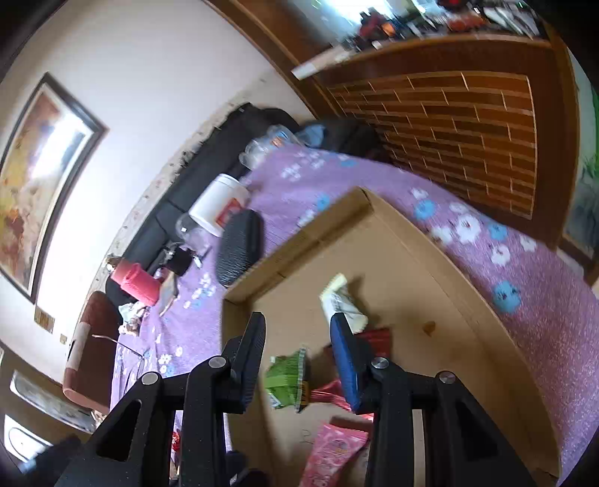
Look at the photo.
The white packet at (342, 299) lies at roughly 18 centimetres from the camera.
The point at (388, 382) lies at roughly 7 centimetres from the camera.
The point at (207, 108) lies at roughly 126 centimetres from the camera.
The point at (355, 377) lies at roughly 7 centimetres from the camera.
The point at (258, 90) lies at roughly 132 centimetres from the camera.
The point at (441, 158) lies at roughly 70 centimetres from the camera.
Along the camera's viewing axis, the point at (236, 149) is 129 centimetres out.
